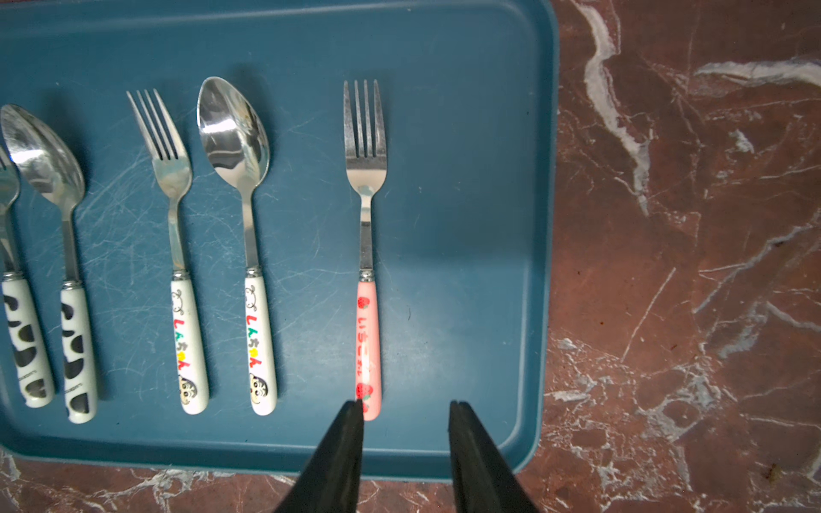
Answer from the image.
Along the gripper's own axes, the cartoon-handled fork at <180, 248> is offset from the fingertips by 138 millimeters left, 12 millimeters up and 94 millimeters forward.
To center on the matching pink-handled fork at <367, 310>, the arm must translate left.
The z-distance from the camera to the matching pink-handled fork at <367, 310> is 166 millimeters.
